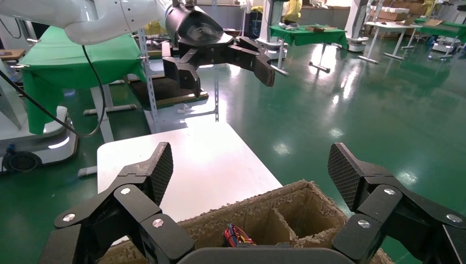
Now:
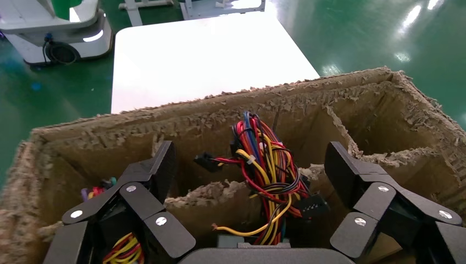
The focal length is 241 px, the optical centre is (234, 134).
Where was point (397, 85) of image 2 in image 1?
[311, 190]
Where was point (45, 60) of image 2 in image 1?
[2, 169]
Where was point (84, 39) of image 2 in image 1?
[49, 147]
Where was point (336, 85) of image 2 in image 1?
[277, 195]
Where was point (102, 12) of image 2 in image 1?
[69, 120]
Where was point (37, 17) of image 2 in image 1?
[4, 131]
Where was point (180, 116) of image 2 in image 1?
[185, 229]
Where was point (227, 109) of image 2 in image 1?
[214, 220]
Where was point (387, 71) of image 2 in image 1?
[304, 182]
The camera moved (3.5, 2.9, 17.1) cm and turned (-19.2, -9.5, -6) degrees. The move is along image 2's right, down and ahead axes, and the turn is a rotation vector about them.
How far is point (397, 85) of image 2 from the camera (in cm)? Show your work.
In image 1: (311, 190)
Lens distortion: small
Without the rotation = (311, 190) rotated by (19.2, 9.5, 6) degrees = (353, 119)
Parallax in x = 353 - 397 = -44 px
Pixels from centre = 353 - 234 = 119 px
Depth = (focal length * move right - pixels from centre * move ahead) / parallax = (241 * 3.5 - 119 * 17.1) / (-44) = (843.5 - 2034.9) / (-44) = -1191.4 / (-44) = 27.1 cm
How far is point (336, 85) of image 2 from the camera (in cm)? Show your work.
In image 1: (277, 195)
Lens distortion: small
Without the rotation = (277, 195) rotated by (19.2, 9.5, 6) degrees = (316, 120)
Parallax in y = 120 - 85 = 35 px
Pixels from centre = 120 - 134 = -14 px
Depth = (focal length * move down - pixels from centre * move ahead) / parallax = (241 * 2.9 - (-14) * 17.1) / 35 = (698.9 - (-239.4)) / 35 = 938.3 / 35 = 26.8 cm
